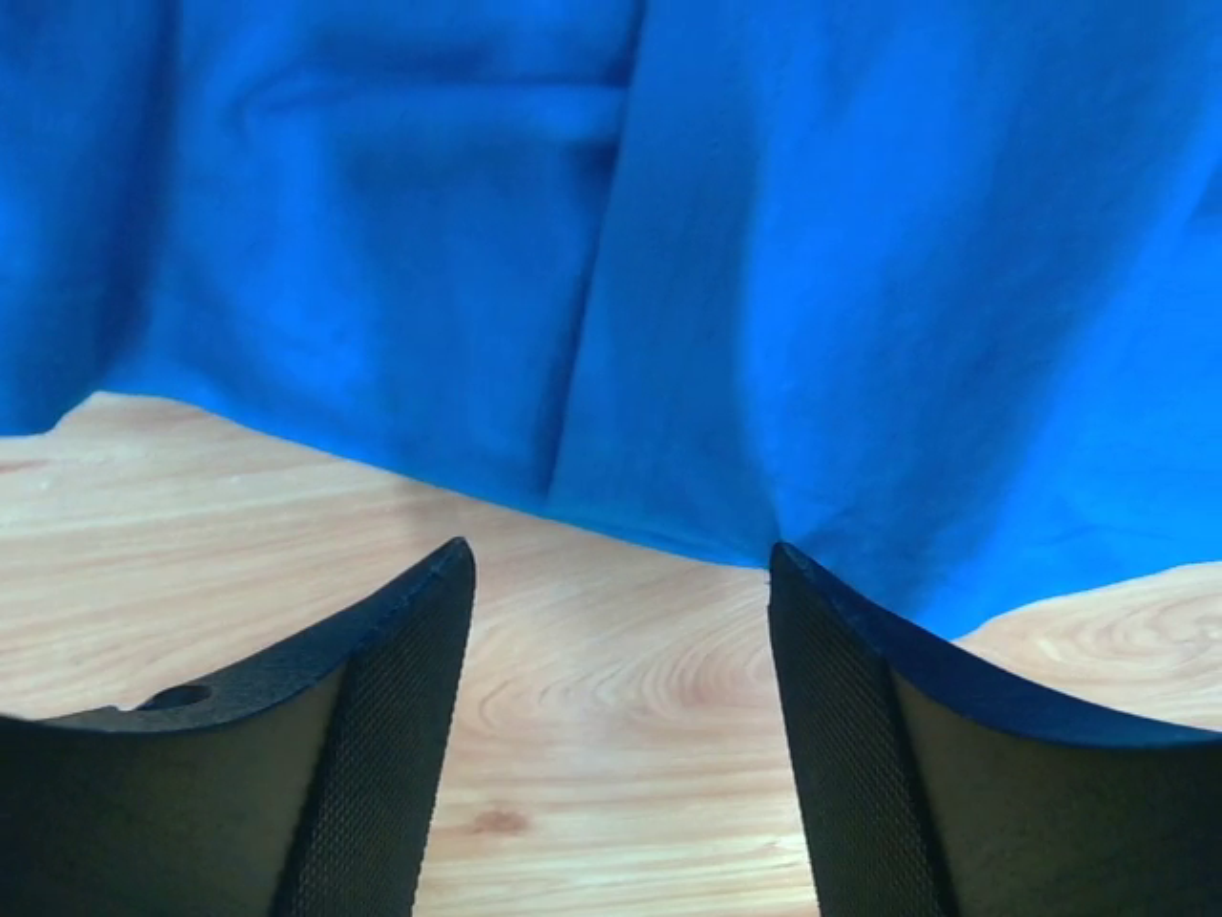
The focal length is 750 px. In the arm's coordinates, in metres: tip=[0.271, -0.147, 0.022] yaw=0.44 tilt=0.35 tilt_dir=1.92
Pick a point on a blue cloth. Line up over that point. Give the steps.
Blue cloth: at (707, 277)
Going straight down, the gripper lands at: (617, 546)
Offset right in the picture ≈ 0.014 m
Offset up in the picture ≈ 0.058 m
Picture right, in the arm's axes = (cos(yaw), sin(yaw)) = (cos(0.44), sin(0.44)) = (0.905, 0.426)
Picture up, in the arm's axes = (-sin(yaw), cos(yaw)) = (-0.426, 0.905)
Move = offset right × picture right + offset up × picture up = 0.014 × (0.905, 0.426) + 0.058 × (-0.426, 0.905) = (-0.012, 0.058) m
Goal = tip + move = (0.271, -0.147) + (-0.012, 0.058) = (0.259, -0.089) m
Distance to move = √((-0.012)² + 0.058²) = 0.059 m
Lined up already (within 0.02 m)? 0.059 ≥ 0.02, so no
